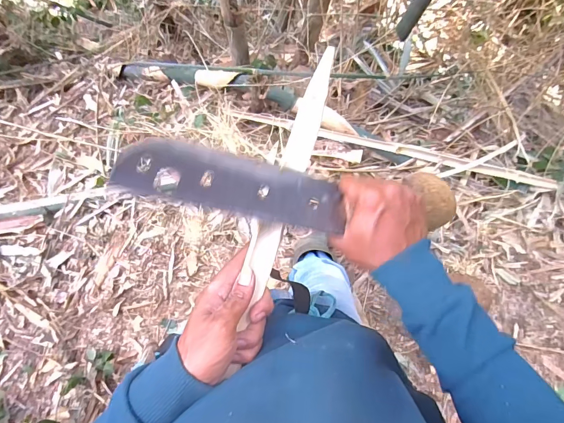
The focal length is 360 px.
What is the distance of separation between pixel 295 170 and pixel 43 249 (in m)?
1.38

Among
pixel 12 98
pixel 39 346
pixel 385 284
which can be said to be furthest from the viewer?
pixel 12 98

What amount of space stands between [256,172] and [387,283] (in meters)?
0.16

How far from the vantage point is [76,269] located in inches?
53.46

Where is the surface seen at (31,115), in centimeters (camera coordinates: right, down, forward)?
(-135.4, -51.9, 192.2)

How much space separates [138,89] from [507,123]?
6.383 feet

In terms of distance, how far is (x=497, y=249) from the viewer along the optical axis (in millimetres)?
1340

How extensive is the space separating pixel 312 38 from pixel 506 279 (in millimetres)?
1180

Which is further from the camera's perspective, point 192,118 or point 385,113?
point 385,113

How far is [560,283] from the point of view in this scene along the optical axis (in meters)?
1.28

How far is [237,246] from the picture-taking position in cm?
131.7

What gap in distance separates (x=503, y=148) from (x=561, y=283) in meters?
0.61

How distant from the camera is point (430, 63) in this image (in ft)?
6.64

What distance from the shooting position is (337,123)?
1.49 meters

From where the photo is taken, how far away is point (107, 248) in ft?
4.40

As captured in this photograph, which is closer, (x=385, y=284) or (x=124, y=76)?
(x=385, y=284)

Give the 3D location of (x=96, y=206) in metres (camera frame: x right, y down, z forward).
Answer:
(-0.732, -0.020, 1.405)

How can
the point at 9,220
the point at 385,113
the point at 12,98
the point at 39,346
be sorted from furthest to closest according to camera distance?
the point at 12,98 → the point at 385,113 → the point at 9,220 → the point at 39,346

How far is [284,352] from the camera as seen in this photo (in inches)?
12.62

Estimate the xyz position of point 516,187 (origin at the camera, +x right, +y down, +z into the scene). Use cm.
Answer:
(94.3, -9.7, 142.8)

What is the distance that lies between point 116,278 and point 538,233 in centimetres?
160.2

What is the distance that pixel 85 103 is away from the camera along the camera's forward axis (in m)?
1.97

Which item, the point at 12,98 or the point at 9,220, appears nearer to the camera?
the point at 9,220
